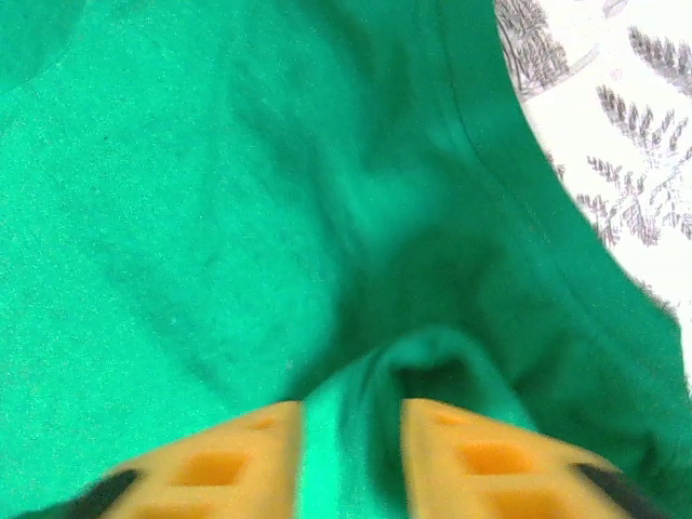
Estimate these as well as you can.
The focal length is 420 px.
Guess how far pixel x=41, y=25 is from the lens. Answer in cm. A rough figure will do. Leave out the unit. 20
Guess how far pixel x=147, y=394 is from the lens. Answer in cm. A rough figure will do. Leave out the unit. 22
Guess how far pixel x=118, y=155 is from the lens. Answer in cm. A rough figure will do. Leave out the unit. 20
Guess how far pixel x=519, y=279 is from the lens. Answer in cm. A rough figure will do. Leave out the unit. 15
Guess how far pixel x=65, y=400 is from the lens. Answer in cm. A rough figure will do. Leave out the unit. 24
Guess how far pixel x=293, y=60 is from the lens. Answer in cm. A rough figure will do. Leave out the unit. 17
